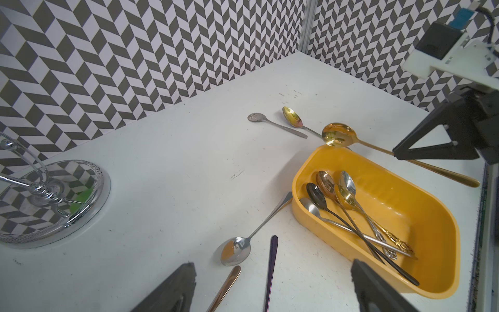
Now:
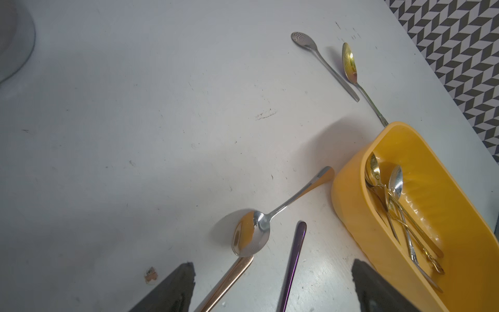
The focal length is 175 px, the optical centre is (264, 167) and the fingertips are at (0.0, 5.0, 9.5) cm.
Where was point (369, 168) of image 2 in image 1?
[320, 181]
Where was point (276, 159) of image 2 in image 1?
[249, 200]
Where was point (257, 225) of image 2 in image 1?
[236, 246]
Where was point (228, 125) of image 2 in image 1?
[213, 190]
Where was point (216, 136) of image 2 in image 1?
[206, 198]
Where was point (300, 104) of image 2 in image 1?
[260, 158]
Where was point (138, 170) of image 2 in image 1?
[165, 233]
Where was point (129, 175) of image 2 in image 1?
[160, 238]
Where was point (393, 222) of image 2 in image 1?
[354, 214]
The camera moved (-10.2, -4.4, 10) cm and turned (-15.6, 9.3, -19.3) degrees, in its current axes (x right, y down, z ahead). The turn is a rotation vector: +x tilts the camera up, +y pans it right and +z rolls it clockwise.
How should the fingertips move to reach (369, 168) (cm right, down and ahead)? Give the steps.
Match in image 1: (320, 181)
Lens distortion: small
With the camera's turn undone = (320, 181) rotated by (15.6, -9.3, 19.3) degrees = (291, 147)
Shift in x = 291 − 369 = -78 px
Pixels from centre = 291 − 264 = 27 px
Depth = (focal length × move right − pixels from centre × move ahead) / shift = (175 × (-10.2) − 27 × 10) / (-78) = (-1785 − 270) / (-78) = -2055 / (-78) = 26.3 cm
Right of the camera ≈ 15.6 cm
Down from the camera ≈ 0.0 cm
Offset = (right, down, depth) − fingertips = (15.6, 0.0, 26.3) − (0.0, 5.0, 9.5) = (15.6, -5.0, 16.8) cm
Would closing now pinch that exact spot? no
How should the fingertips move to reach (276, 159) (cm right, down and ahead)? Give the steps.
Match in image 1: (249, 200)
Lens distortion: small
With the camera's turn undone = (249, 200) rotated by (15.6, -9.3, 19.3) degrees = (218, 141)
Shift in x = 218 − 276 = -58 px
Pixels from centre = 218 − 264 = -46 px
Depth = (focal length × move right − pixels from centre × move ahead) / shift = (175 × (-10.2) − (-46) × 10) / (-58) = (-1785 − (-460)) / (-58) = -1325 / (-58) = 22.8 cm
Right of the camera ≈ 1.5 cm
Down from the camera ≈ -0.9 cm
Offset = (right, down, depth) − fingertips = (1.5, -0.9, 22.8) − (0.0, 5.0, 9.5) = (1.5, -5.9, 13.3) cm
Would closing now pinch that exact spot? no
